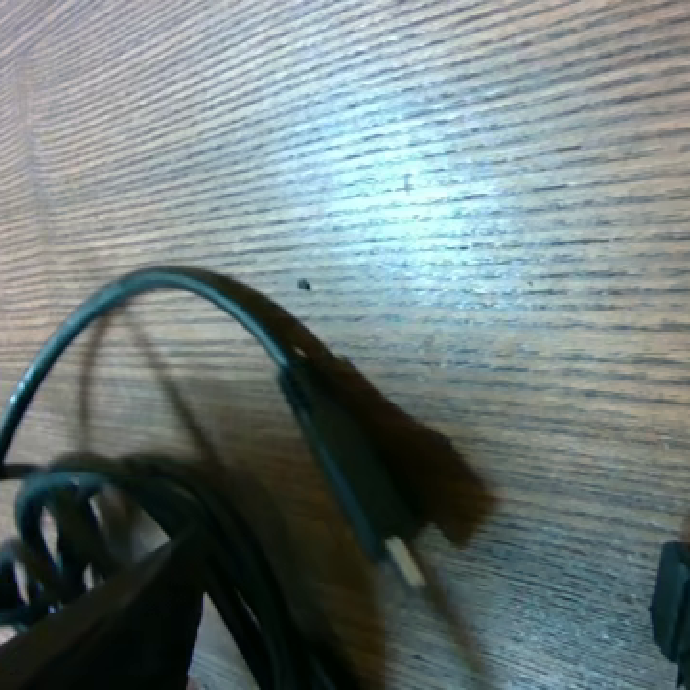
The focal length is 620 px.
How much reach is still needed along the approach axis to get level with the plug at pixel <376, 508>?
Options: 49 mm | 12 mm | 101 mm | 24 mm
24 mm
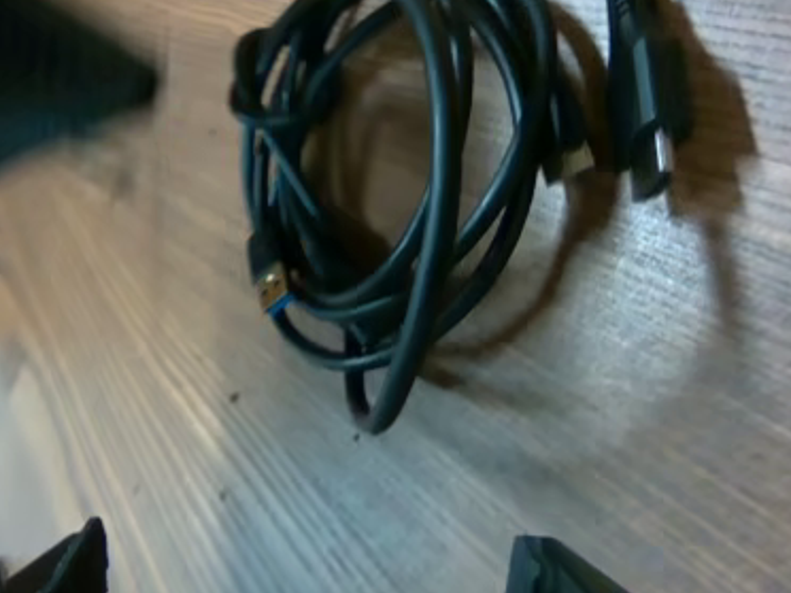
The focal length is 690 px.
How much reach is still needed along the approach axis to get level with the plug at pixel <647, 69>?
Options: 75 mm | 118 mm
75 mm
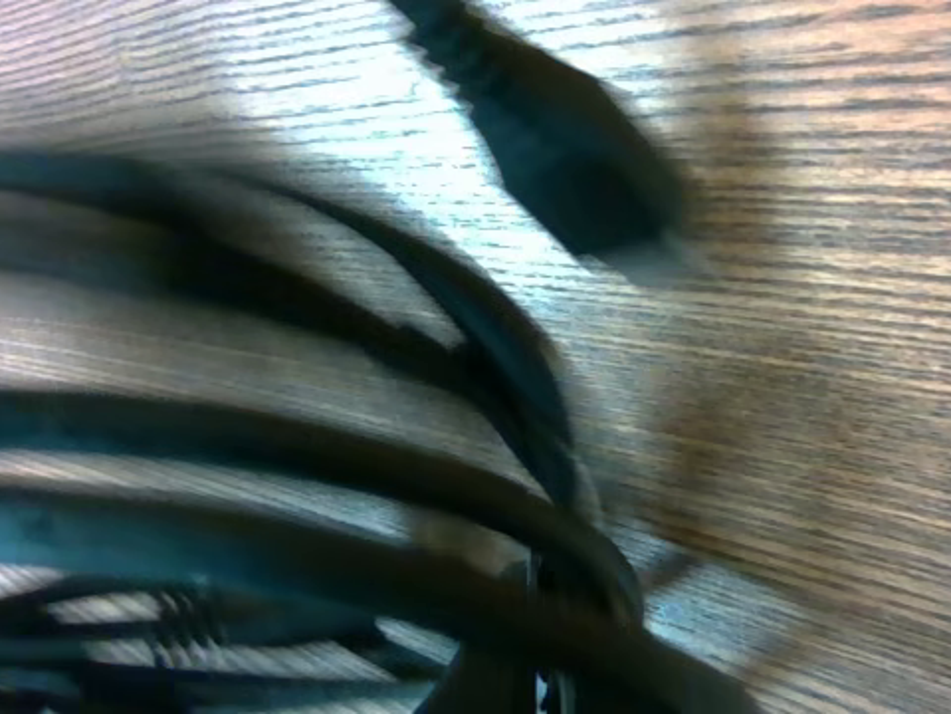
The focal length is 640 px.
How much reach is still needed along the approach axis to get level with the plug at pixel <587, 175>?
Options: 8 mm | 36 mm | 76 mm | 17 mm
36 mm
